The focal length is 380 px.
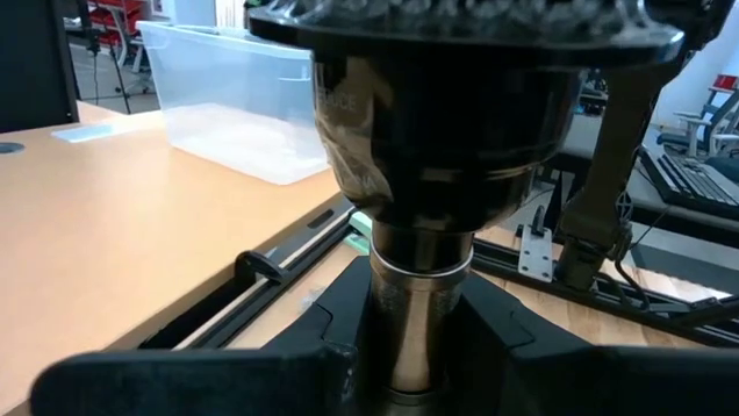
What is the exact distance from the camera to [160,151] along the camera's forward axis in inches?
24.91

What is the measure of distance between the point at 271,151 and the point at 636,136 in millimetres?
449

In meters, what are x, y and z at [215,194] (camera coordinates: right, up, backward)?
(-0.215, 0.019, -0.528)

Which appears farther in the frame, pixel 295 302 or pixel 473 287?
pixel 295 302

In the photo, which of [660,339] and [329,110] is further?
[660,339]

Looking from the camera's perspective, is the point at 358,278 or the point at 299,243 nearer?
the point at 358,278

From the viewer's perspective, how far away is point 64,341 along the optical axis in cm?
29.1

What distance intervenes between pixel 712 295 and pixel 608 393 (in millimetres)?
648

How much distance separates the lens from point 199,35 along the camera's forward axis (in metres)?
0.49

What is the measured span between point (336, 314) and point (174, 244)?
40.2 cm

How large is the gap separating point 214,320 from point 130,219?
19.2cm

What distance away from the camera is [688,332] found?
44.5 centimetres

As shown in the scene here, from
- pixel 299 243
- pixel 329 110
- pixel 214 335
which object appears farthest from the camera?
pixel 299 243

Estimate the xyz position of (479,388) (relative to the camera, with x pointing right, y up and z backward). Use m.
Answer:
(0.022, -0.037, -0.076)

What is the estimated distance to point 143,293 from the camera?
34.4cm

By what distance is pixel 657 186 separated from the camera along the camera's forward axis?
2.082 ft

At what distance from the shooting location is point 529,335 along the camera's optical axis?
6.3cm

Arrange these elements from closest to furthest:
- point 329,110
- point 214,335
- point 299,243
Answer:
point 329,110
point 214,335
point 299,243

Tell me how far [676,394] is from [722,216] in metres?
0.73

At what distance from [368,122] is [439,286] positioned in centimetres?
3.7

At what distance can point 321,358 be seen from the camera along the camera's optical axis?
4.2cm

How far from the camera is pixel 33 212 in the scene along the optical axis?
438 mm

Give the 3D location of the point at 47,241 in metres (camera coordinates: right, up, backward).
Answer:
(-0.339, -0.035, -0.395)
